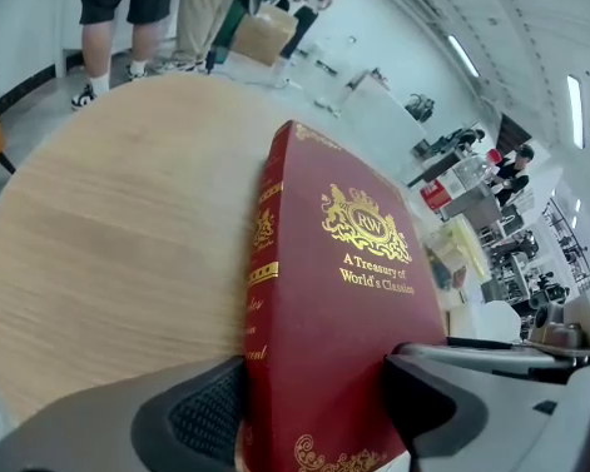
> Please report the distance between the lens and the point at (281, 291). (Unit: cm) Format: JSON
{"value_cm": 8.0}
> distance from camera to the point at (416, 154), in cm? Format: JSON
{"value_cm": 396.3}
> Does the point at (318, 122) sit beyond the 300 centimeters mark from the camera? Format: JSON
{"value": false}
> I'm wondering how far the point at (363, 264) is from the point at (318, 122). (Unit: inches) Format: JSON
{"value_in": 74.6}
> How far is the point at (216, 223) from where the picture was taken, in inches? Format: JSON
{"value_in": 5.5}
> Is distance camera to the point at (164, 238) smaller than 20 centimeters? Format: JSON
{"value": true}
